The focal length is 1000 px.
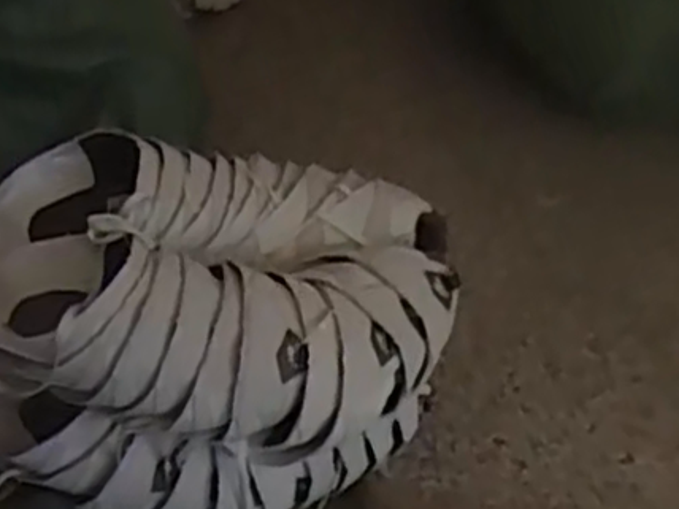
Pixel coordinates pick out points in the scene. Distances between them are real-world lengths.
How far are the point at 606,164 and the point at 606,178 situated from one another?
0.049 meters

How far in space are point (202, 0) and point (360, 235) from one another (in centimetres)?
109.4

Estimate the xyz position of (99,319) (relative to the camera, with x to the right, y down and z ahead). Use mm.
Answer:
(-202, 55, 833)

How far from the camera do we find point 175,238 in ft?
3.190

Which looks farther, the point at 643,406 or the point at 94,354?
the point at 643,406

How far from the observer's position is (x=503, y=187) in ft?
5.116

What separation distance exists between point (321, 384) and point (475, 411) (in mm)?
337

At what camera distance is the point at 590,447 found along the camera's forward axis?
113.9cm

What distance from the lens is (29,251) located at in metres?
0.967

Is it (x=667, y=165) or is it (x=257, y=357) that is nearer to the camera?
(x=257, y=357)

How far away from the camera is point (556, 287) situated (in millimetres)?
1358

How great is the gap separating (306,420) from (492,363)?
15.44 inches

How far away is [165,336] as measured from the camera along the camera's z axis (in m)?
0.830

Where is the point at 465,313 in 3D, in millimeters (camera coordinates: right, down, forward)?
(151, 71, 1250)

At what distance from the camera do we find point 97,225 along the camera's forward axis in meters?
0.903

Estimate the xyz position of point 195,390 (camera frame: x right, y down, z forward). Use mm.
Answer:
(-122, 116, 847)

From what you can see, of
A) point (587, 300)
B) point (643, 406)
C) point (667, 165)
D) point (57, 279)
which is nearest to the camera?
point (57, 279)

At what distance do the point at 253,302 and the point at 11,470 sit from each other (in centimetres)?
30.4

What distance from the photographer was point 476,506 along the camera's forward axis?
3.432 ft

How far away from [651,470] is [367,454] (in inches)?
13.11

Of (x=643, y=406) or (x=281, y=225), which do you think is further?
(x=643, y=406)

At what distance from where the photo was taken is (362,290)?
924mm

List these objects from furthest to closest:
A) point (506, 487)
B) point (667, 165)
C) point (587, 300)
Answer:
point (667, 165) → point (587, 300) → point (506, 487)
